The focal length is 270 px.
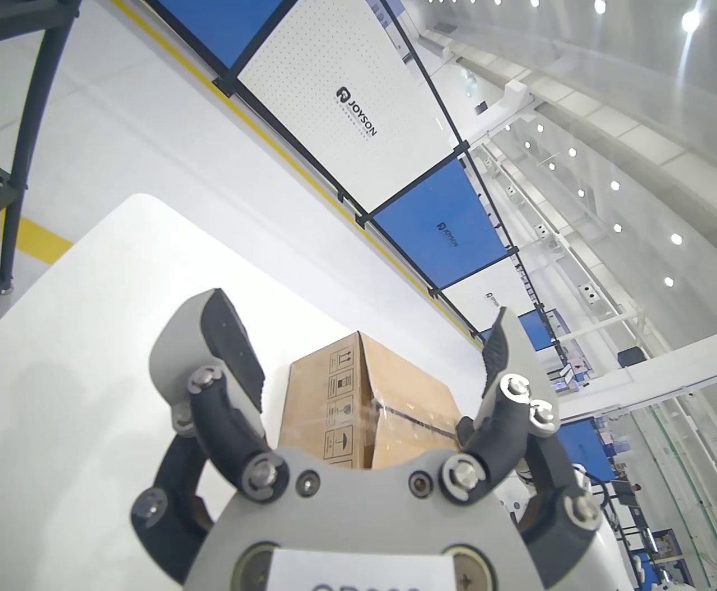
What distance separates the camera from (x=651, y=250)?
15.623ft

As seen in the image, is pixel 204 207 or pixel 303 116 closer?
pixel 204 207

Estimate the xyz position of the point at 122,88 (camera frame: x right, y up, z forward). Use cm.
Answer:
(-112.6, 96.5, 113.3)

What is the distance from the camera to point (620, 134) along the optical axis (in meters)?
4.21

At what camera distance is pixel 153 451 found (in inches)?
11.23

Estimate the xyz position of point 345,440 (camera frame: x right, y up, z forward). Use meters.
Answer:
(-0.023, -0.178, 0.325)

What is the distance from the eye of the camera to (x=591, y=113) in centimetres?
465.4

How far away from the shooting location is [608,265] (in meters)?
5.55

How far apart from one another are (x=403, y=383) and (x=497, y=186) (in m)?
7.63

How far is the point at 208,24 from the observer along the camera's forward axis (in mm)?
1540

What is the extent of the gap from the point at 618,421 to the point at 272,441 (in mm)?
7191

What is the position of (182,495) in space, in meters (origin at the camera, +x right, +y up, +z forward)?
(-0.049, -0.054, 0.068)

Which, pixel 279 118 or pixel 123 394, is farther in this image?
pixel 279 118

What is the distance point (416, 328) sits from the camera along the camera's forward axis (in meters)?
2.67

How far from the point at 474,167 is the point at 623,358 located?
530.7cm

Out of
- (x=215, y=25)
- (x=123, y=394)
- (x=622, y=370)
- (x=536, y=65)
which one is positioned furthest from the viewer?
(x=536, y=65)

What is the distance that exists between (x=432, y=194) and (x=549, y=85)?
18.526ft

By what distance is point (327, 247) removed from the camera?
2001 millimetres

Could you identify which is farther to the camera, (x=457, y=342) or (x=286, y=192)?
(x=457, y=342)

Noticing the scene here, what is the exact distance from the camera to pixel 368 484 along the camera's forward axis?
2.22 inches

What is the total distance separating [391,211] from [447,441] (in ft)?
7.96

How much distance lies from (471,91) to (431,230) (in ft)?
19.62

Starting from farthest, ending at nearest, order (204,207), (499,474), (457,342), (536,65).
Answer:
(536,65) → (457,342) → (204,207) → (499,474)
